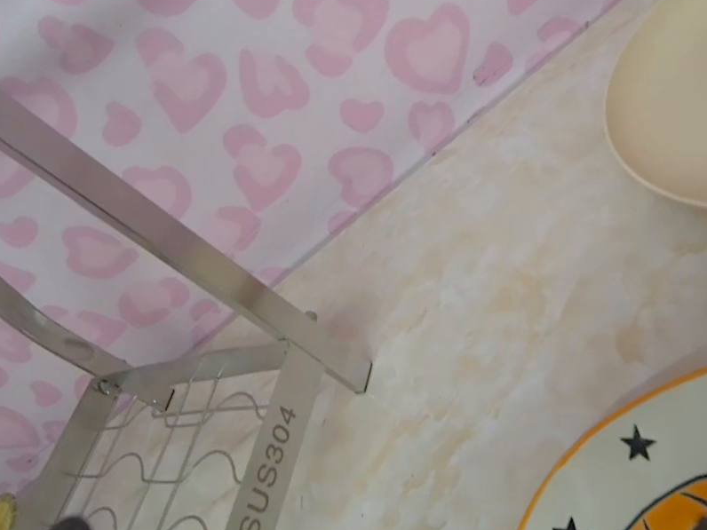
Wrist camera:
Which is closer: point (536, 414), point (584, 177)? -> point (536, 414)
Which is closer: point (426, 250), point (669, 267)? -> point (669, 267)
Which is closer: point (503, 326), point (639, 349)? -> point (639, 349)
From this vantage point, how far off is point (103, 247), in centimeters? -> 57.4
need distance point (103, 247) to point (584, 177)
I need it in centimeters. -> 43.4
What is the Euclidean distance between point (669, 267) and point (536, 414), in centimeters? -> 9.6
